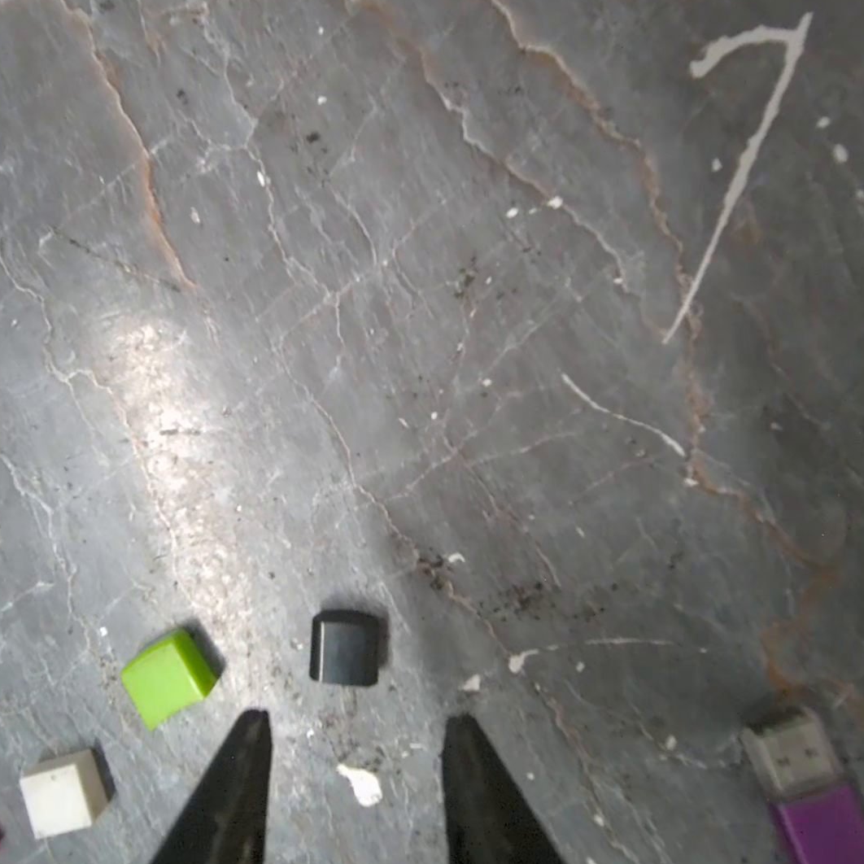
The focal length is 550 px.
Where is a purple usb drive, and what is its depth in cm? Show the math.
Pixel: (818, 813)
Endpoints: (782, 835), (858, 801)
Size in pixels = √((858 - 782)² + (835 - 801)²) = 83 px
Actual size ≈ 1.8 cm
Depth = focal length · actual size / size in pixels = 550 · 1.8 / 83 = 11.9 cm
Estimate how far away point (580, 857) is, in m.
0.14
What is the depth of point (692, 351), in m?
0.13
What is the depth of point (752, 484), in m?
0.13
